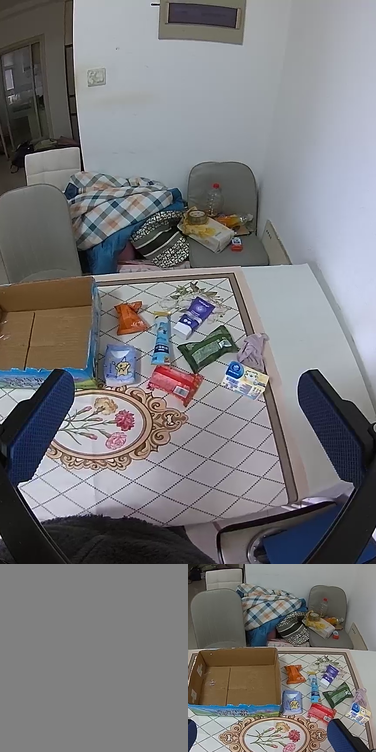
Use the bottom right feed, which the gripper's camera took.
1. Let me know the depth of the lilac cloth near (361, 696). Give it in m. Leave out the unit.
0.575
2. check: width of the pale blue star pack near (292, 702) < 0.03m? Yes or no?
No
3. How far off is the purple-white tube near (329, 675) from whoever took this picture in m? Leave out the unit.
0.667
